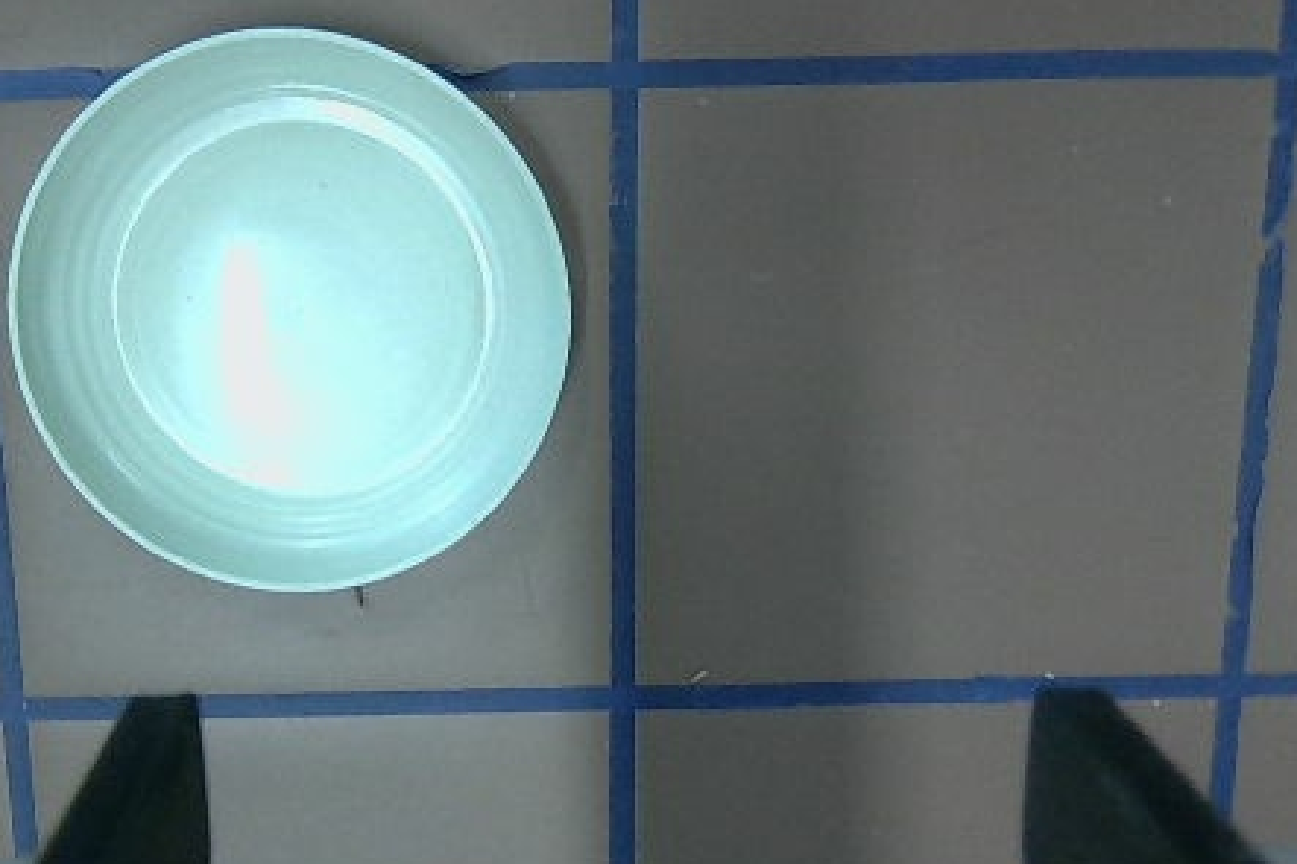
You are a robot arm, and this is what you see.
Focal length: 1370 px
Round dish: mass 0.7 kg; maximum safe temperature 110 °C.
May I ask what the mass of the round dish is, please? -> 0.7 kg
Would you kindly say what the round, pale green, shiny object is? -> A shallow bowl or plate
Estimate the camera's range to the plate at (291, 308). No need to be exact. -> 49 cm
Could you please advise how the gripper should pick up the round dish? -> Grasp it gently by the rim and keep it level while lifting.
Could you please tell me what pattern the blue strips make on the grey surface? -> A grid
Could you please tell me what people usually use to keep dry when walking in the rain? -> An umbrella or raincoat
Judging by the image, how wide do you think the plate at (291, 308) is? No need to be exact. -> 20 cm
